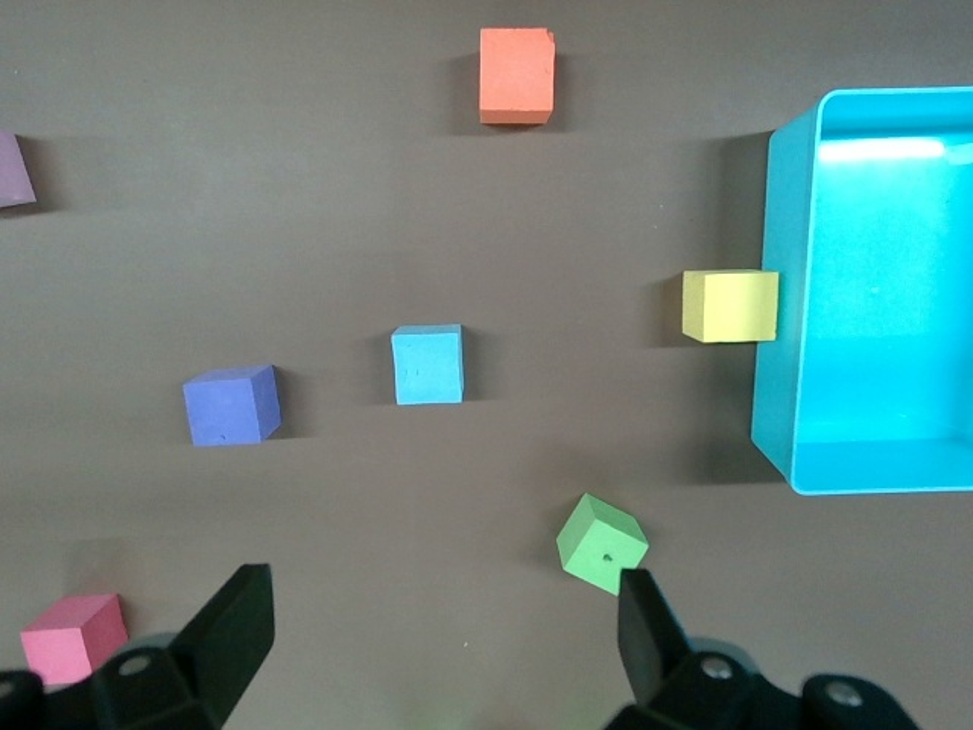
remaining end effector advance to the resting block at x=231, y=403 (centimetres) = 35.9
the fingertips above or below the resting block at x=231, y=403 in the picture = below
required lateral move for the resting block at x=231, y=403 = left
